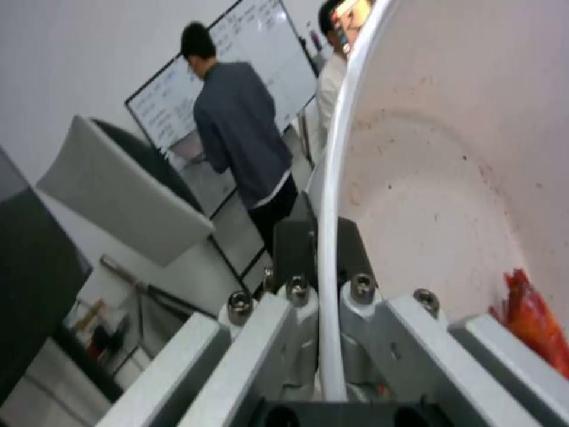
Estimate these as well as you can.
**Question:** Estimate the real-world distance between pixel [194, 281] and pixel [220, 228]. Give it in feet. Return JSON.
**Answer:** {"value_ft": 1.5}

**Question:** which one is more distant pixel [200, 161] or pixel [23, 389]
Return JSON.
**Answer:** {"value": "pixel [200, 161]"}

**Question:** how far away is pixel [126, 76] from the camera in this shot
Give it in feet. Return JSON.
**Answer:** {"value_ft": 8.0}

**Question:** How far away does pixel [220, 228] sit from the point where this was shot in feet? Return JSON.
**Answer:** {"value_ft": 8.7}

